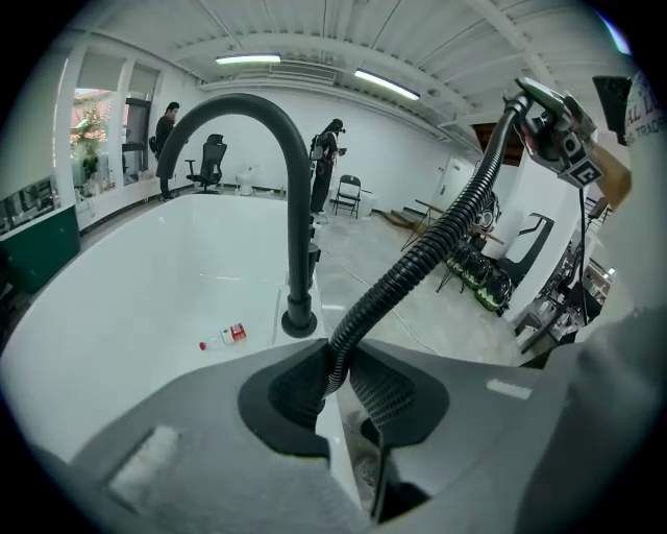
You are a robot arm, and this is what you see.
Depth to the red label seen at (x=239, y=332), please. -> about 531 millimeters
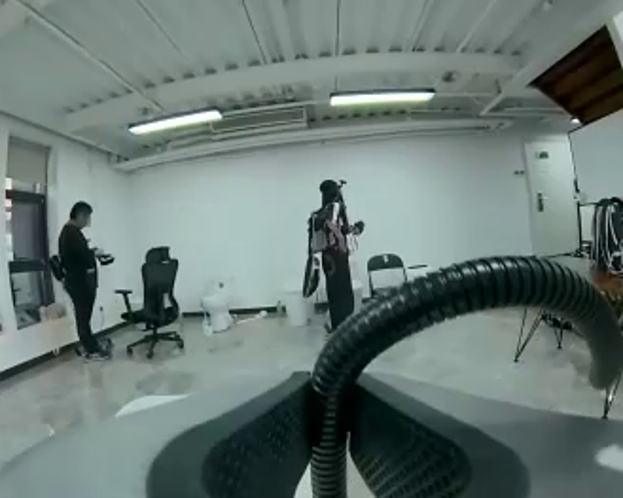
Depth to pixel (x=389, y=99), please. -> about 2803 millimeters
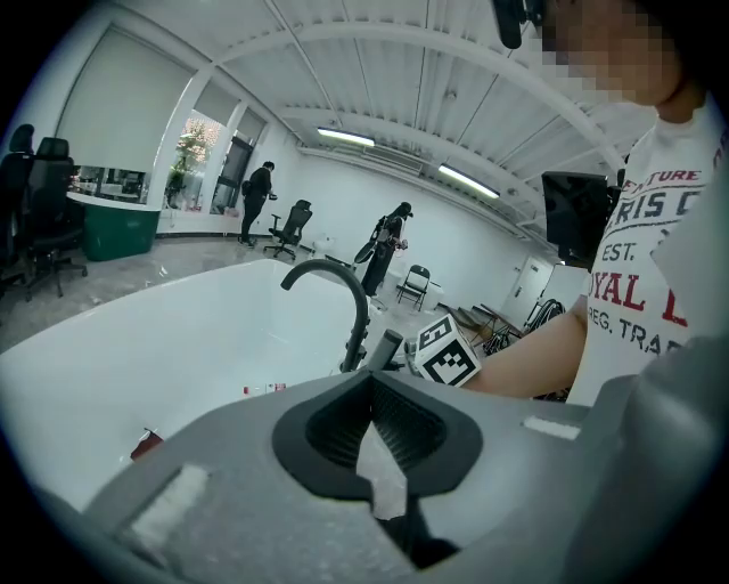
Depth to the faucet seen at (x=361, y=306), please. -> about 329 millimeters
